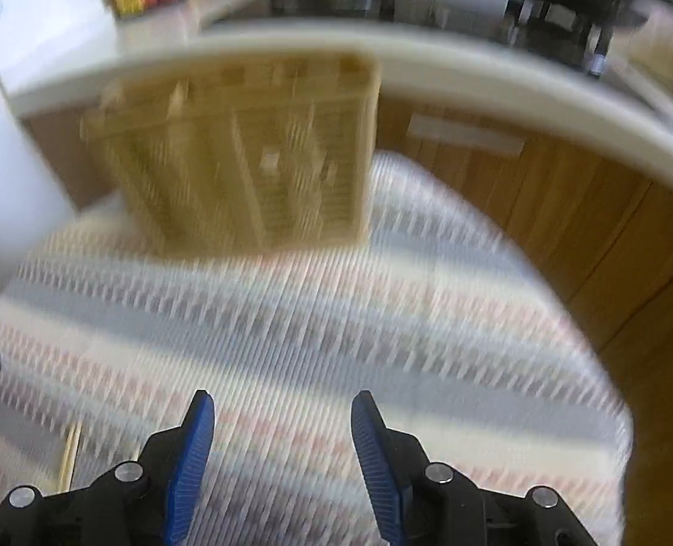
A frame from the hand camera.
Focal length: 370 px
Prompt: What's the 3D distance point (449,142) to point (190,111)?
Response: 326 mm

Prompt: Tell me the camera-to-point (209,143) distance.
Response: 201 mm

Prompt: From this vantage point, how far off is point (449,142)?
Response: 415 mm

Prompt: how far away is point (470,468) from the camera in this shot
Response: 204 mm

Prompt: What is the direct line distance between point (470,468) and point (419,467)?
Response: 162 mm

